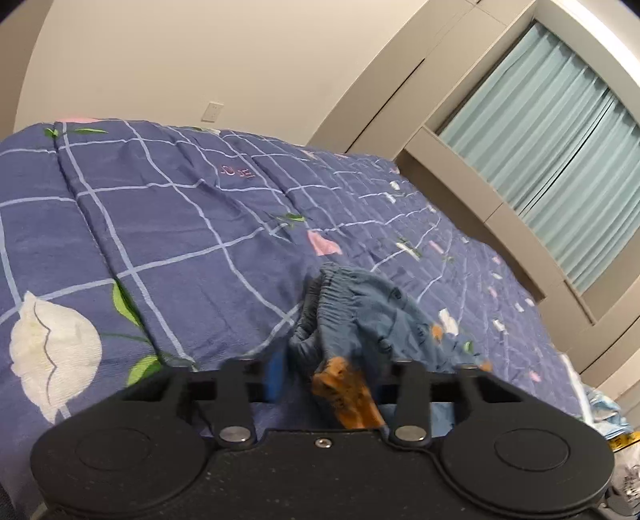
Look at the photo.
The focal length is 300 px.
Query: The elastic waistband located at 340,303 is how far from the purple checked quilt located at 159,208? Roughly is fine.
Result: 13 cm
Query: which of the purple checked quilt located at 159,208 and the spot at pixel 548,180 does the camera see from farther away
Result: the spot at pixel 548,180
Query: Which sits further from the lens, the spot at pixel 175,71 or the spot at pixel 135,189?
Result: the spot at pixel 175,71
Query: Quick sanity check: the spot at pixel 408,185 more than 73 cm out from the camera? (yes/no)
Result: yes
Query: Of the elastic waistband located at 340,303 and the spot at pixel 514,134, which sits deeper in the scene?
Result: the spot at pixel 514,134
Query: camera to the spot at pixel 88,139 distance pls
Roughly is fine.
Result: 17 cm
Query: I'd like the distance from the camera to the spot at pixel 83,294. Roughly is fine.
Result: 10 cm
